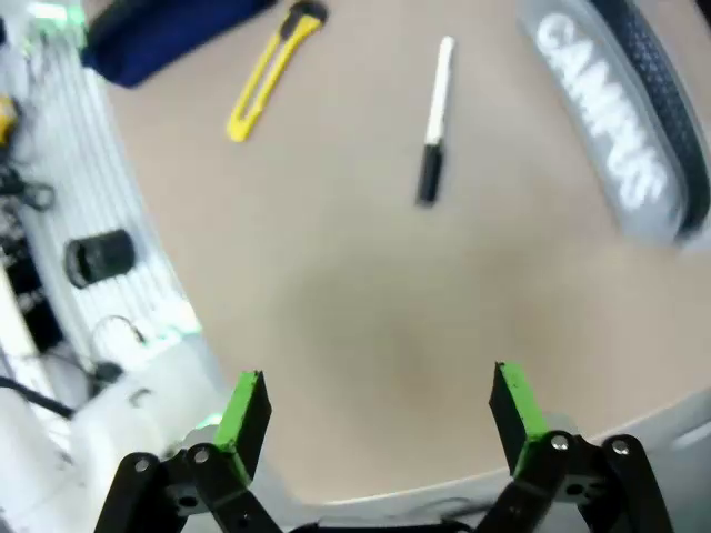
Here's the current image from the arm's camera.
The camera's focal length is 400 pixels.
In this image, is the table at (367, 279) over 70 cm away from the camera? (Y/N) N.
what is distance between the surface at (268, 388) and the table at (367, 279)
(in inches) Approximately 6.4 in.
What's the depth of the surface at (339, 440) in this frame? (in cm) Approximately 40.2 cm.
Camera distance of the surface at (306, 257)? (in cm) Approximately 36.2 cm.
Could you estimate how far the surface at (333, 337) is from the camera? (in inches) Approximately 14.7 in.
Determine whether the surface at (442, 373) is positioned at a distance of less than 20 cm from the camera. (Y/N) N.
